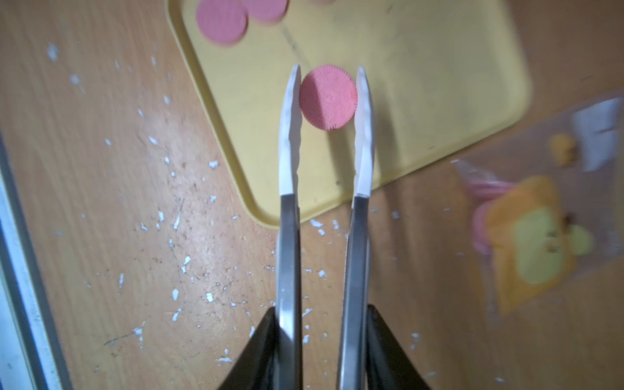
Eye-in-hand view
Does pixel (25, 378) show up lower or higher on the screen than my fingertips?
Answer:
lower
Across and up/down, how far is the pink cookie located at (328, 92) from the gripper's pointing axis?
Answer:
right: 0.6 cm / up: 7.9 cm
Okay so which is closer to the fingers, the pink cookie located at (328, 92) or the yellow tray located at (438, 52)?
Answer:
the pink cookie
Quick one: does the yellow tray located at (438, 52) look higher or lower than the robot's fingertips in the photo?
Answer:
higher
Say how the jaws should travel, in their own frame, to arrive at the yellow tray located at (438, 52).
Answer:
right: 12.7 cm / up: 10.9 cm / forward: 20.5 cm
